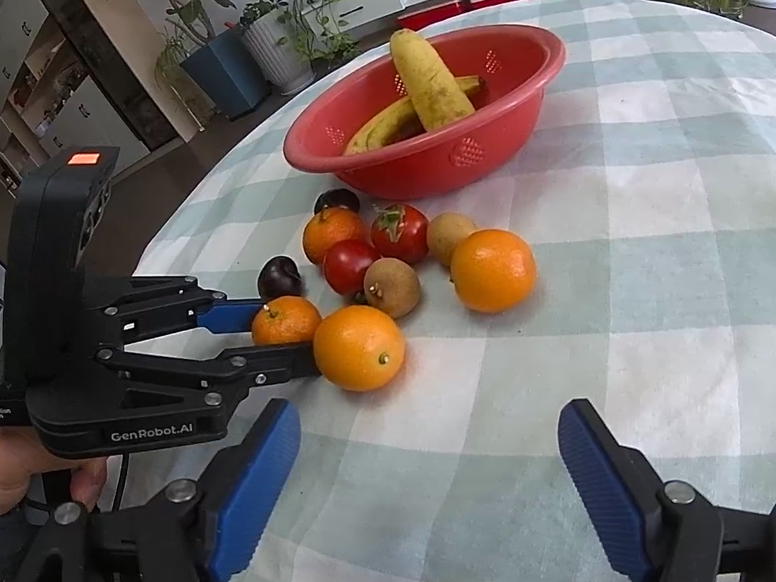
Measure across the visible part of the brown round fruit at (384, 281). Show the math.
Physical size ≈ 2.8 cm
Endpoints: (366, 271), (418, 301)
Apparent size = √((418 − 366)² + (301 − 271)²) = 60 px
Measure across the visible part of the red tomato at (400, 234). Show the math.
Physical size ≈ 2.8 cm
Endpoints: (371, 234), (426, 234)
Apparent size = 426 − 371 = 55 px
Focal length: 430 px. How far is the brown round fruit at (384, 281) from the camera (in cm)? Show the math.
Depth = focal length × physical size ÷ apparent size = 430 × 2.8 ÷ 60 = 20.1 cm
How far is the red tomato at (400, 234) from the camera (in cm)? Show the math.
Depth = focal length × physical size ÷ apparent size = 430 × 2.8 ÷ 55 = 21.9 cm
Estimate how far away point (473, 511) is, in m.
0.14
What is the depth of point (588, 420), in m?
0.10
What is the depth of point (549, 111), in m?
0.27
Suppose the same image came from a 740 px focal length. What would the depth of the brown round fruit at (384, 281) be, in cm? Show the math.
Depth = focal length × physical size ÷ apparent size = 740 × 2.8 ÷ 60 = 34.5 cm
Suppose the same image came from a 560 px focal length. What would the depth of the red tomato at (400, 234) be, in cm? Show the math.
Depth = focal length × physical size ÷ apparent size = 560 × 2.8 ÷ 55 = 28.5 cm
